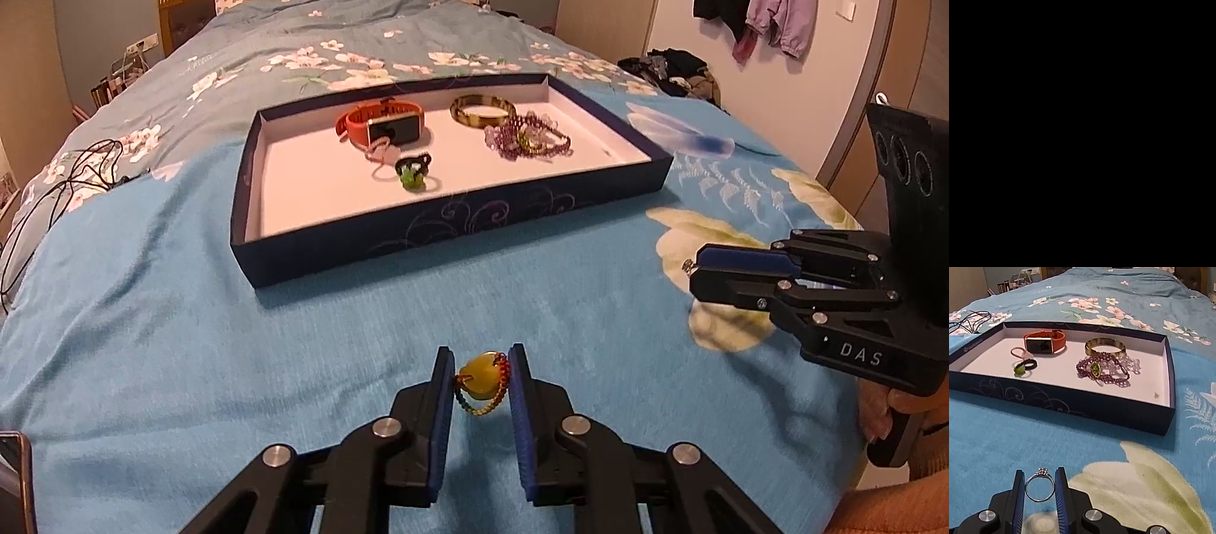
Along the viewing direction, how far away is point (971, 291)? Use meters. 2.28 metres
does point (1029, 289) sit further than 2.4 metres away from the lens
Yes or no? No
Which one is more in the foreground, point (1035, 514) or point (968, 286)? Point (1035, 514)
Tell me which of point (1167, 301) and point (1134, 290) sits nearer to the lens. Point (1167, 301)
